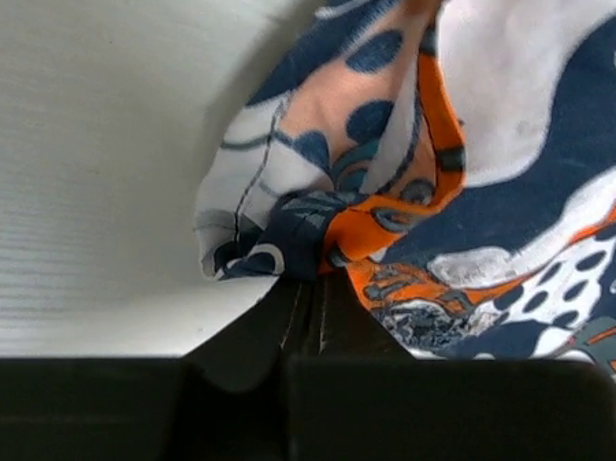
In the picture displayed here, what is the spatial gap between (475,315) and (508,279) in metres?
0.035

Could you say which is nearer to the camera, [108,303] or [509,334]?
[108,303]

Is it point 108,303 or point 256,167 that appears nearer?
point 256,167

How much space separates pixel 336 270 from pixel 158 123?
5.4 cm

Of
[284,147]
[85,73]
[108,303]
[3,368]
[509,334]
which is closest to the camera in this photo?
[3,368]

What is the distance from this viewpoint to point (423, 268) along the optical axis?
0.479 ft

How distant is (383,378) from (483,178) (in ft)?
0.298

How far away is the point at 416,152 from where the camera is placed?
0.361 ft

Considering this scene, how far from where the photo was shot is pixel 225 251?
0.406 feet

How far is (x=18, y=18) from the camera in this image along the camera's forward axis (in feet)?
0.253

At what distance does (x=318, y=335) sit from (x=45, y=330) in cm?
8.4

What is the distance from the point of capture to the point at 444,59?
3.88 inches

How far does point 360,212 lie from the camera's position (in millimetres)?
117

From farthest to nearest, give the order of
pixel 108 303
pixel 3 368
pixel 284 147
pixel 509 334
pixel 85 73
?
pixel 509 334 → pixel 108 303 → pixel 284 147 → pixel 85 73 → pixel 3 368

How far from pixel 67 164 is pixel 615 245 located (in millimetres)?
177

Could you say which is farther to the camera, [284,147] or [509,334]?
[509,334]

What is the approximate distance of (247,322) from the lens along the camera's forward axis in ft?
0.324

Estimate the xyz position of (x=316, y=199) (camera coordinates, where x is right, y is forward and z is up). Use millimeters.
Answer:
(2, 119, 7)

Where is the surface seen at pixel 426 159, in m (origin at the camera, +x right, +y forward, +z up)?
(0.025, 0.110, 0.015)

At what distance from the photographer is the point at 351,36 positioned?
9.5cm

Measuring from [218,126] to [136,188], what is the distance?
2.2 cm

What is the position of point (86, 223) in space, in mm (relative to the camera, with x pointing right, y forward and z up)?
(-46, 114, 2)

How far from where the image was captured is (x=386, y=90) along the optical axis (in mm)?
104
